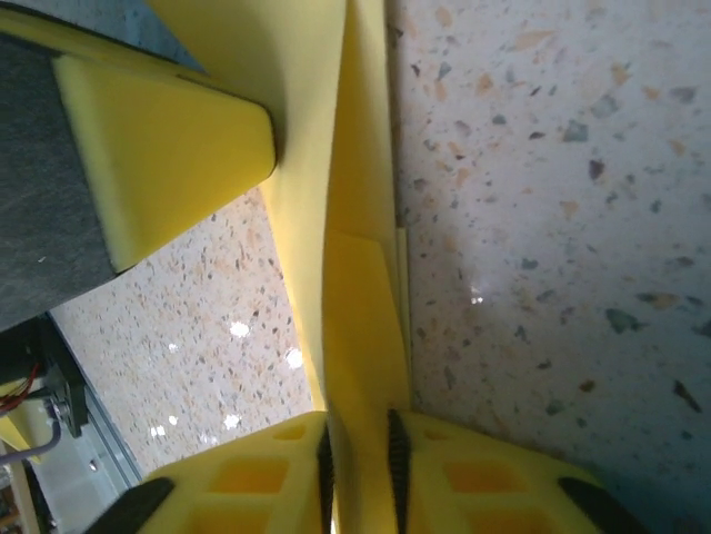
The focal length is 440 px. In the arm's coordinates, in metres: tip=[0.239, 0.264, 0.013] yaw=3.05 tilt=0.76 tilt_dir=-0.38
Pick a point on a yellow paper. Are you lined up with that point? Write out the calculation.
Yellow paper: at (356, 278)
Where the gripper would land, going straight down: (363, 433)
Offset right in the picture ≈ -0.002 m
Offset up in the picture ≈ 0.034 m
Picture right, in the arm's axes = (cos(yaw), sin(yaw)) = (cos(3.05), sin(3.05)) = (-0.996, 0.091)
Picture up, in the arm's axes = (-sin(yaw), cos(yaw)) = (-0.091, -0.996)
Move = offset right × picture right + offset up × picture up = -0.002 × (-0.996, 0.091) + 0.034 × (-0.091, -0.996) = (-0.001, -0.034) m
Target = tip + move = (0.239, 0.264) + (-0.001, -0.034) = (0.238, 0.230) m
Distance to move = √((-0.001)² + (-0.034)²) = 0.034 m
Lined up (within 0.02 m)? 0.034 ≥ 0.02, so no
